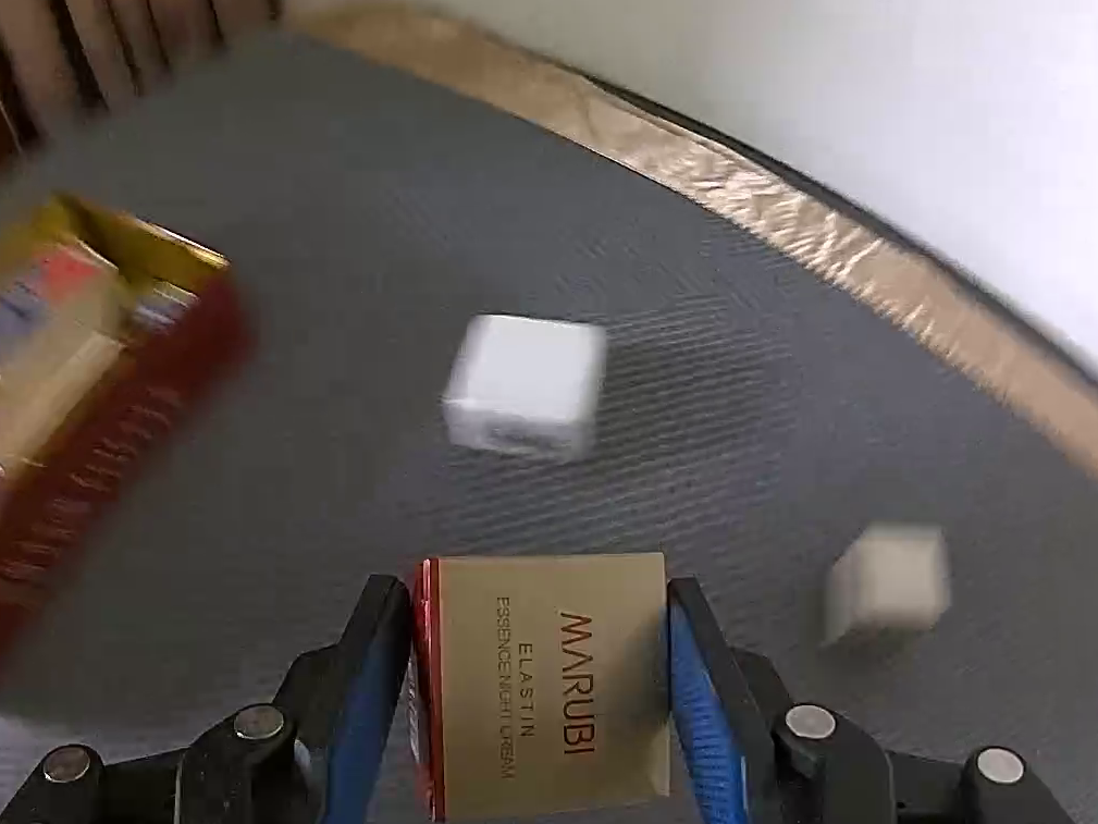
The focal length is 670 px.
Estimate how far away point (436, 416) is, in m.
0.28
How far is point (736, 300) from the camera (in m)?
0.31
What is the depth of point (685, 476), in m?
0.26
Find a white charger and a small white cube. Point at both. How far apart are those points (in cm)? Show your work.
White charger: pixel (527, 386), depth ≈ 25.4 cm
Small white cube: pixel (886, 582), depth ≈ 20.1 cm
Difference across the image ≈ 14.1 cm
Depth difference = 25.4 - 20.1 = 5.3 cm
Distance = √(difference across the image² + depth difference²) = √(14.1² + 5.3²) = 15.1 cm
